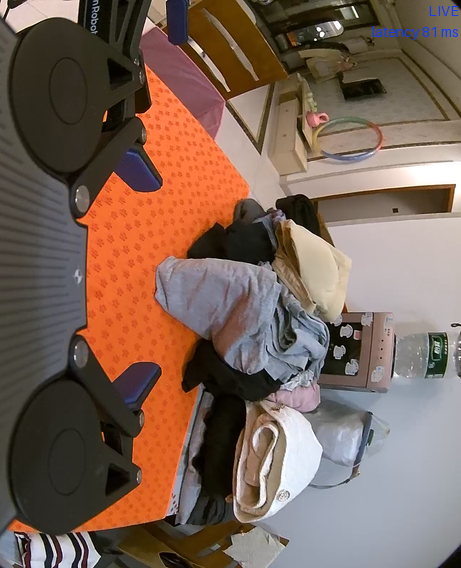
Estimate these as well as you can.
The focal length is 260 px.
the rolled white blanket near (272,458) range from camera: 34.0 cm
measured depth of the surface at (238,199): 58.8 cm
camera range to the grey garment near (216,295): 38.2 cm
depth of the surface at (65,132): 4.5 cm
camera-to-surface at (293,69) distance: 343.5 cm
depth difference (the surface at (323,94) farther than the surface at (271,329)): 261.1 cm
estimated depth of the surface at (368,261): 109.6 cm
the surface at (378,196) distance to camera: 314.2 cm
